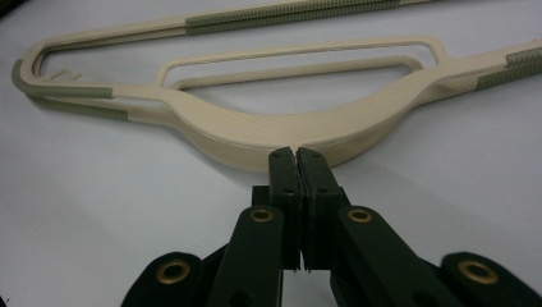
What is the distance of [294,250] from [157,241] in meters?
0.091

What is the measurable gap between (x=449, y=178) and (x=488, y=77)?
2.38 inches

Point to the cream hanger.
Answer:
(275, 132)

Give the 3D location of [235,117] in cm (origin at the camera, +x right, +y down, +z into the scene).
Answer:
(-1.4, -1.6, 11.8)

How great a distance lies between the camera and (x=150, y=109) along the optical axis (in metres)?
0.165

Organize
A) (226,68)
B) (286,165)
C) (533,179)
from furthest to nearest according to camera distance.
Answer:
(226,68)
(533,179)
(286,165)

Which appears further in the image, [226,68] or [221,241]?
[226,68]

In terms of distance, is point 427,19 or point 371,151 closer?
point 371,151

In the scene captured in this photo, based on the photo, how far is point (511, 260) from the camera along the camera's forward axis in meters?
0.110

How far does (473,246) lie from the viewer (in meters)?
0.115

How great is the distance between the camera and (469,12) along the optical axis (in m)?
0.172

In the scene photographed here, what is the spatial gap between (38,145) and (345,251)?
0.206 m

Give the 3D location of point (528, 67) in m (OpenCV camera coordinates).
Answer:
(0.133, -0.045, 0.142)

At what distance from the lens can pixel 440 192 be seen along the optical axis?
0.415 ft

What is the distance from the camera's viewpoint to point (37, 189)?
6.42 inches

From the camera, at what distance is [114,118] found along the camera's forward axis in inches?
6.95

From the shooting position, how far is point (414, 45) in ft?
0.547

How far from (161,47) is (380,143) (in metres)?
0.167
